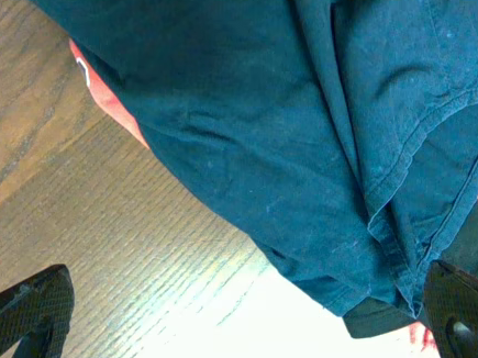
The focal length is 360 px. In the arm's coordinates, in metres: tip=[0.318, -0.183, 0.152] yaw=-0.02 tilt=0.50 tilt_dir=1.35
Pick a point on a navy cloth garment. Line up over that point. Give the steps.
Navy cloth garment: at (325, 86)
Where the gripper would land: (220, 224)
Offset right in the image: about 0.059 m
Offset up in the image: about 0.088 m
Image right, in the arm's axes = (cos(yaw), sin(yaw)) = (cos(-0.02), sin(-0.02)) = (1.000, -0.020)
Image up, in the arm's axes = (-sin(yaw), cos(yaw)) = (0.020, 1.000)
Move = offset right * image right + offset up * image up = 0.059 * (1.000, -0.020) + 0.088 * (0.020, 1.000) = (0.061, 0.087) m
Target = tip + move = (0.318, -0.183) + (0.061, 0.087) = (0.379, -0.096) m
Length of the move = sqrt(0.061^2 + 0.087^2) = 0.106 m
Already lined up (within 0.02 m)? 0.106 >= 0.02, so no
